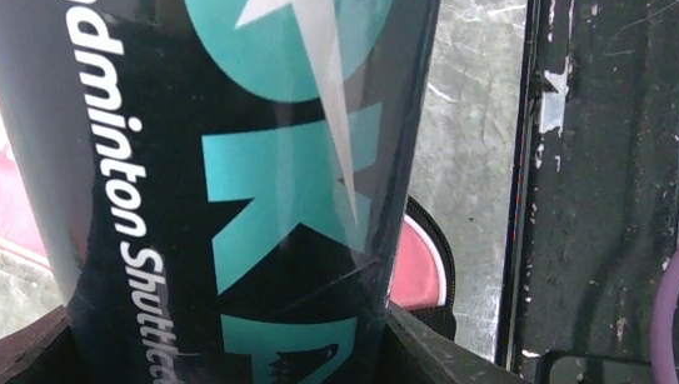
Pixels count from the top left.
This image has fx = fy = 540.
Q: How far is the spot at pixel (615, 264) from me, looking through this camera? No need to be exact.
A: 0.26 m
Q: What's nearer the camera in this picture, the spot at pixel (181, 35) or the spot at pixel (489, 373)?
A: the spot at pixel (181, 35)
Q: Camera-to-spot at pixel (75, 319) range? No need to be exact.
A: 0.09 m
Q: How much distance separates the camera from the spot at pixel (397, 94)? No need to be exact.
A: 0.08 m
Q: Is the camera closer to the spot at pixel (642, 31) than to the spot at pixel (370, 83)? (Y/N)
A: N
